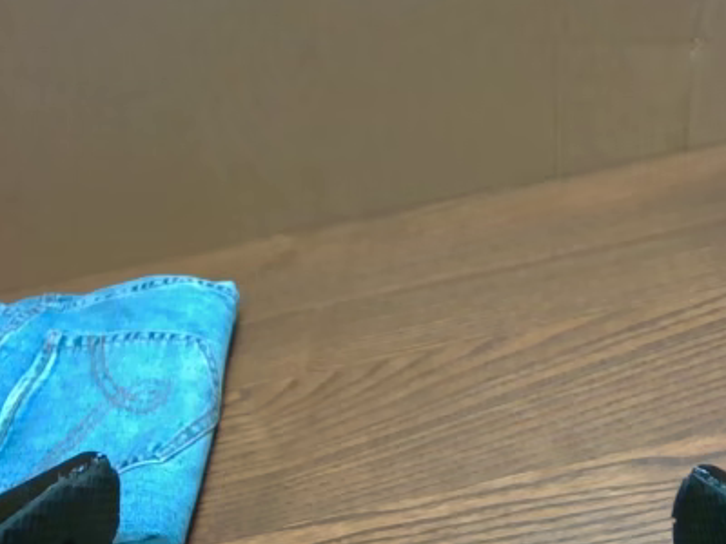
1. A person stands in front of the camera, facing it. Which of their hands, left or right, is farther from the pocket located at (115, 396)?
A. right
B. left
B
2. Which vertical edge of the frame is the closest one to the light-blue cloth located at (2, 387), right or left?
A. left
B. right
A
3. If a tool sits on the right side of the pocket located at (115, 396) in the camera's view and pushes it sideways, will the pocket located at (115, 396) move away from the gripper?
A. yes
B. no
A
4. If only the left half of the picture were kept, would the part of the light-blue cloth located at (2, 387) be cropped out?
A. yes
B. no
B
